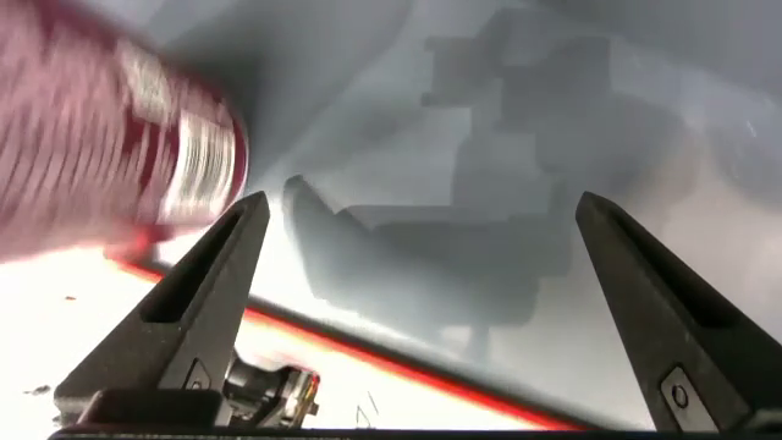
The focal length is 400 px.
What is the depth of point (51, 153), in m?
0.07
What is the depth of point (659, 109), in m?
0.15
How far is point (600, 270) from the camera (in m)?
0.12
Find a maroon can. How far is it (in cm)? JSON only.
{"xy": [109, 135], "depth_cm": 8.7}
